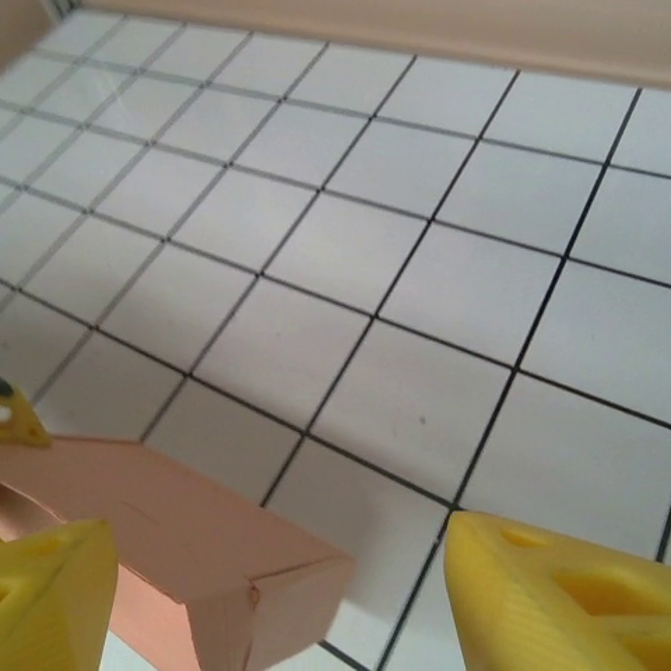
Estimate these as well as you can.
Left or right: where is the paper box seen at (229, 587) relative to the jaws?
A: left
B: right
A
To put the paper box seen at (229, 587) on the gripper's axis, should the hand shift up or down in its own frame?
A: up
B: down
B
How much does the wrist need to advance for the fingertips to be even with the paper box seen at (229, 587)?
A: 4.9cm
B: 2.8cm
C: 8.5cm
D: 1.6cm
A
